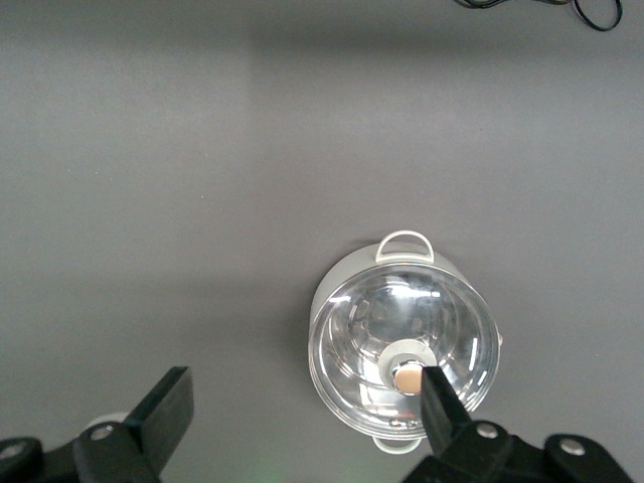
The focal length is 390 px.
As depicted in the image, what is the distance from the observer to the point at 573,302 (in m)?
0.601

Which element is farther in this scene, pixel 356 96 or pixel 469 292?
pixel 356 96

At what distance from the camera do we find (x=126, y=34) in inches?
21.42

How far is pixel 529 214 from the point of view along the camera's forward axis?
57.8 cm

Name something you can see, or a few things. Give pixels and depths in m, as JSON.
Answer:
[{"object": "white pot", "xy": [403, 347], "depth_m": 0.459}]

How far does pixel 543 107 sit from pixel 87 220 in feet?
2.287

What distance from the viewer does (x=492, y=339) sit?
0.496 m

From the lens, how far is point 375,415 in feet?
1.668

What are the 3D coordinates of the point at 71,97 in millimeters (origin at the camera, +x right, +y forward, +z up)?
(-367, 560, 212)

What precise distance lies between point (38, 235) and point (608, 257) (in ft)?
2.875

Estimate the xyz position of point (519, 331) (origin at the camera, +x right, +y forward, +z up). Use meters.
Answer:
(0.308, 0.611, -0.140)

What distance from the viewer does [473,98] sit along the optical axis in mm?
550

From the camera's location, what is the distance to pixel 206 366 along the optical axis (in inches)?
24.91

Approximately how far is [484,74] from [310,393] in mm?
552

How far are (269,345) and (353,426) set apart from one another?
192 millimetres

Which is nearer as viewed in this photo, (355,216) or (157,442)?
(157,442)

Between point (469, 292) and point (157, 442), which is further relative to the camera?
point (469, 292)

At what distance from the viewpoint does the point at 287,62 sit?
1.794ft
